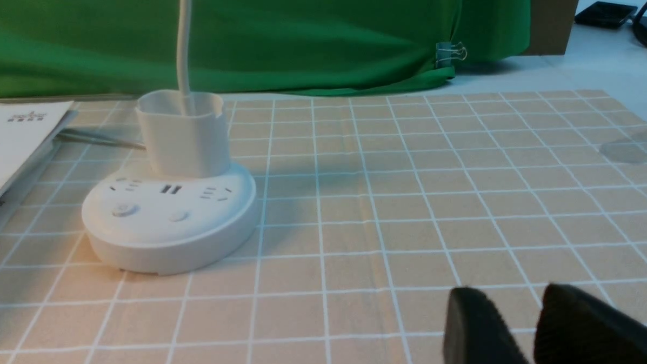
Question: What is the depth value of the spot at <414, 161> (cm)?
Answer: Around 48.5 centimeters.

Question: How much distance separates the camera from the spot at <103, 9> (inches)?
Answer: Around 22.8 inches.

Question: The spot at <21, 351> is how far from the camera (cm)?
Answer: Around 29.6 centimeters.

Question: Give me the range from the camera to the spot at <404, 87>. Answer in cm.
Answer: Around 62.8 centimeters.

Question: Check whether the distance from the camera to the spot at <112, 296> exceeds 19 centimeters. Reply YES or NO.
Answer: YES.

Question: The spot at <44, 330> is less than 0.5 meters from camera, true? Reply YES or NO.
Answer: YES.

